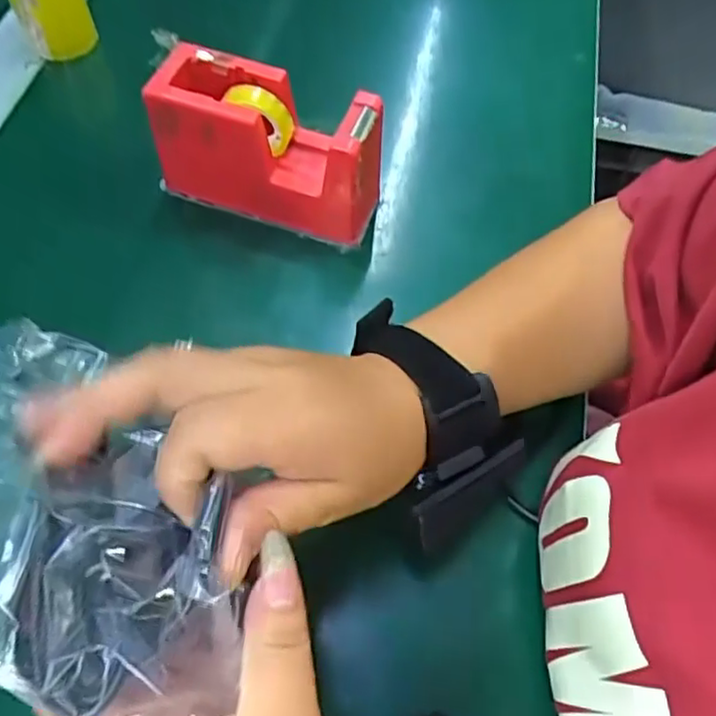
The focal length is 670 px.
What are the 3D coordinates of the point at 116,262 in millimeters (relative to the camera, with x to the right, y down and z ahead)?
(-146, -58, 403)

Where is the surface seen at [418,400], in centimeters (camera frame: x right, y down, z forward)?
(2.4, 1.7, 25.9)

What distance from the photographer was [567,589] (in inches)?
10.21

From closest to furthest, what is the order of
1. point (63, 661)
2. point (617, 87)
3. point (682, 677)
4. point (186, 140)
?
point (63, 661)
point (682, 677)
point (186, 140)
point (617, 87)

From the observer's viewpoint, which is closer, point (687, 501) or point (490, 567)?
point (687, 501)

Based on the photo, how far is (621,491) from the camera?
243 mm

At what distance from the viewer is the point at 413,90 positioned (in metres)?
0.49

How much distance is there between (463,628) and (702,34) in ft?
3.14

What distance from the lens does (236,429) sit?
0.673ft

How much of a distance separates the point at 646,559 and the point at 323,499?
11.1 cm

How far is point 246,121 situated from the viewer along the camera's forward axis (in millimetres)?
364

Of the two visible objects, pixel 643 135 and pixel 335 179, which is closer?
pixel 335 179

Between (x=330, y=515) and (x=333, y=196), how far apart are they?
0.683 feet

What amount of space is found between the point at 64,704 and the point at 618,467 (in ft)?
0.65

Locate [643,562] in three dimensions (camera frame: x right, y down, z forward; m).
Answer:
(0.097, 0.070, 0.227)

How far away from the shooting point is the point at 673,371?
0.27 meters

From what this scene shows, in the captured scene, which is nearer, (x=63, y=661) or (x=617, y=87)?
(x=63, y=661)

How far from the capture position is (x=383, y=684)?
0.33m

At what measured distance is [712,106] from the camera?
978mm

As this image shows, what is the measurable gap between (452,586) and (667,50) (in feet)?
3.00

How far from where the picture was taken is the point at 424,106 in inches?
18.46

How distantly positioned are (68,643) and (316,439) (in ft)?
0.30

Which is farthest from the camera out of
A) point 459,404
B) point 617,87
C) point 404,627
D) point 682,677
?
point 617,87
